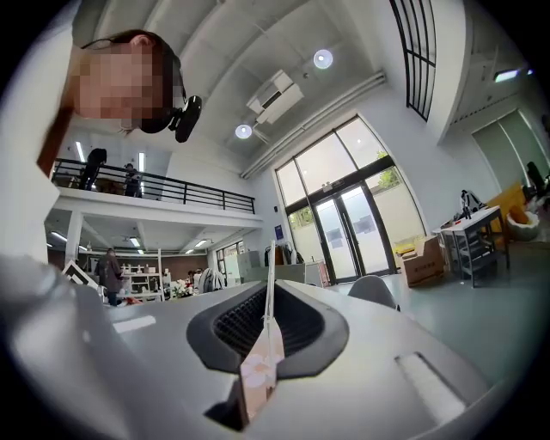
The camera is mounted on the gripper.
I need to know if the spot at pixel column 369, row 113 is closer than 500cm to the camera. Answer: yes
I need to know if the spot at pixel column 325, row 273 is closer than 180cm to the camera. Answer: no
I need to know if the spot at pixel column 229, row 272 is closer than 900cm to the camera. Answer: yes
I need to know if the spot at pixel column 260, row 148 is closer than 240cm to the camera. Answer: no
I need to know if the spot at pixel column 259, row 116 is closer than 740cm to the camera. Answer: yes
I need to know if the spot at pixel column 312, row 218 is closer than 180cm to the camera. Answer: no
